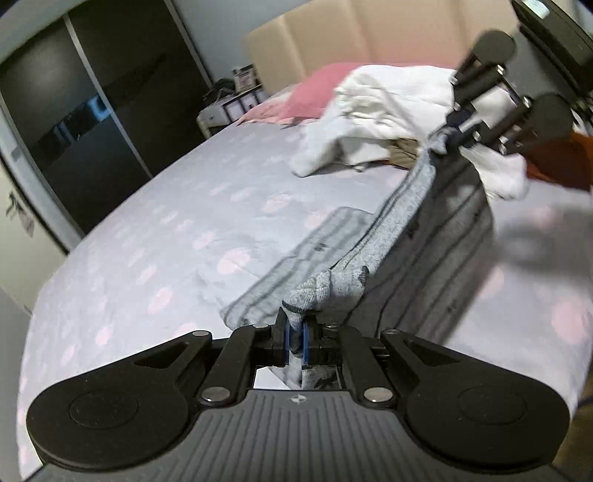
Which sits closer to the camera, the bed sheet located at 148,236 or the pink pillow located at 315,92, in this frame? the bed sheet
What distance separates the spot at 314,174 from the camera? ~63.5 centimeters
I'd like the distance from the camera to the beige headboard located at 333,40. ~104.0 centimeters
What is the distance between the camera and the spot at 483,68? ~16.7 centimeters
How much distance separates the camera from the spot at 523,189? ~34.8 centimeters
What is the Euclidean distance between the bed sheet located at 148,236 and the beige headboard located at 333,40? ~116.6 centimeters
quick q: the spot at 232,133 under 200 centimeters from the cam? yes
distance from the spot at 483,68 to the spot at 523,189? ~29.0 centimeters
